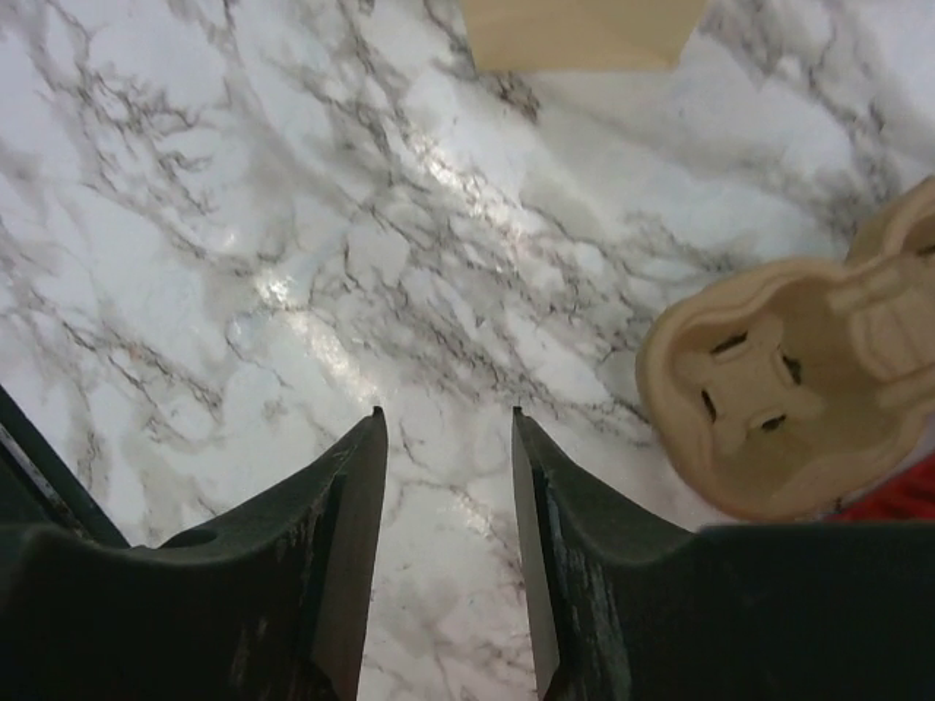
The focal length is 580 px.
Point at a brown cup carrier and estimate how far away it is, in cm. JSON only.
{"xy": [786, 380], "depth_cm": 28.4}
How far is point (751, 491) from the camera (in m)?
0.254
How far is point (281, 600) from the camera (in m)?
0.065
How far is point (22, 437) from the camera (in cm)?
39.1
